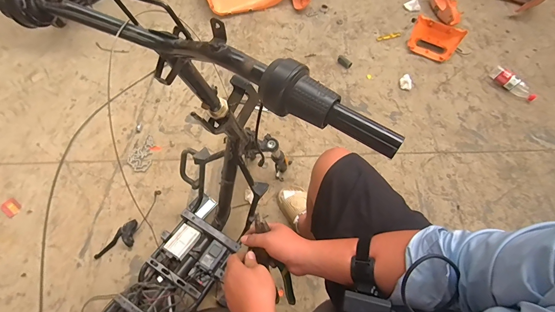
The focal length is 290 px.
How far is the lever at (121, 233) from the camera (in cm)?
101.7
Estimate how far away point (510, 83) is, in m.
1.378
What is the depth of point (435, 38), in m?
1.466
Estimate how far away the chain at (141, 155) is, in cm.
121.5
